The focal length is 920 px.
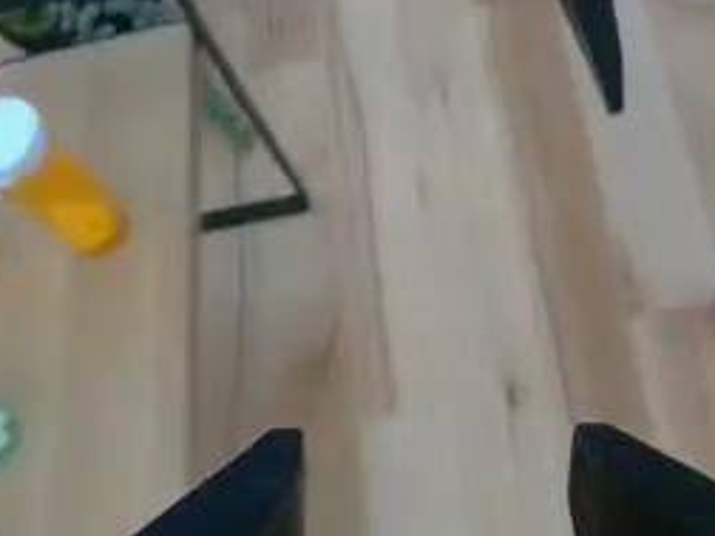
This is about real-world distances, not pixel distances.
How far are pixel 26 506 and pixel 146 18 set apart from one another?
0.971 feet

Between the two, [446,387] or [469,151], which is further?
[469,151]

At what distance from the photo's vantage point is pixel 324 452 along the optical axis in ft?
1.387

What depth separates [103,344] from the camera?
0.993 feet

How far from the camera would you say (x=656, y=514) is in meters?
0.080

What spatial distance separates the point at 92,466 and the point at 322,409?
0.162 m

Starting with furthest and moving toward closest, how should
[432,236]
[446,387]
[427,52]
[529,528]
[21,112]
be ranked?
[427,52] > [432,236] > [446,387] > [529,528] > [21,112]

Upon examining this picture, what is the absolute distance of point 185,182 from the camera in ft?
1.061

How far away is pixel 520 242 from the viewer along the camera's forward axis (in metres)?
0.445

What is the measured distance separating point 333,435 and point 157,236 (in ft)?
0.499

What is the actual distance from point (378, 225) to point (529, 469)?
145 millimetres

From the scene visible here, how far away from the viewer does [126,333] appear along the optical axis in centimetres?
30.2

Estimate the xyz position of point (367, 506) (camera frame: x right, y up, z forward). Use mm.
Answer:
(4, -107, 407)

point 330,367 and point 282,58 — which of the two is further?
point 282,58

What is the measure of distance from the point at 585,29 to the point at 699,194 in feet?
0.718

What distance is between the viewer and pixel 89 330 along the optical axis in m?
0.306

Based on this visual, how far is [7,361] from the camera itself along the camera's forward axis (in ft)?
1.013

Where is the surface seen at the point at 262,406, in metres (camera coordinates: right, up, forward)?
(-0.046, -0.067, 0.440)

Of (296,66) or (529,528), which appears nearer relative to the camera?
(529,528)

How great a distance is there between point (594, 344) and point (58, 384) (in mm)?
235

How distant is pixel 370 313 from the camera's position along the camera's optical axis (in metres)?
0.448

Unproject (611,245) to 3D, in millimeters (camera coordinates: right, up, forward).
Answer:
(119, 10, 433)

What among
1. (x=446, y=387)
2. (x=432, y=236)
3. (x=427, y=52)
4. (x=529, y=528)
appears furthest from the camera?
(x=427, y=52)
